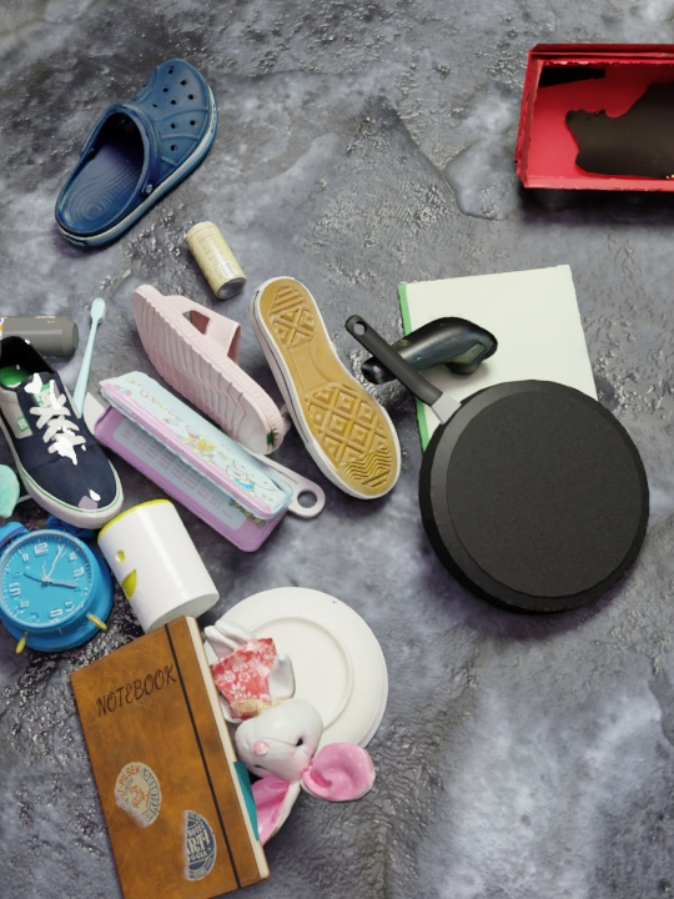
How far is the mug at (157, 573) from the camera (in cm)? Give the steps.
Edges: (139, 504), (196, 616)
Physical span: about 12.2 cm
Span in pixels = sqrt((196 - 139)^2 + (616 - 504)^2) = 126 px
Focal length: about 1150 px
Distance = focal length * physical span / span in pixels = 1150 * 12.2 / 126 = 111.3 cm
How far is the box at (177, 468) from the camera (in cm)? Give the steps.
Edges: (101, 389), (276, 527)
Physical span: about 22.1 cm
Span in pixels = sqrt((276 - 101)^2 + (527 - 389)^2) = 223 px
Distance = focal length * physical span / span in pixels = 1150 * 22.1 / 223 = 114.0 cm
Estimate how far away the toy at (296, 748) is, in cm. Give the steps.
Edges: (209, 626), (269, 841)
Physical span: about 19.7 cm
Span in pixels = sqrt((269 - 209)^2 + (841 - 626)^2) = 223 px
Distance = focal length * physical span / span in pixels = 1150 * 19.7 / 223 = 101.6 cm
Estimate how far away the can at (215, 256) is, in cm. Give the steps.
Edges: (195, 224), (235, 296)
Physical span: about 9.0 cm
Span in pixels = sqrt((235 - 195)^2 + (296 - 224)^2) = 82 px
Distance = focal length * physical span / span in pixels = 1150 * 9.0 / 82 = 126.2 cm
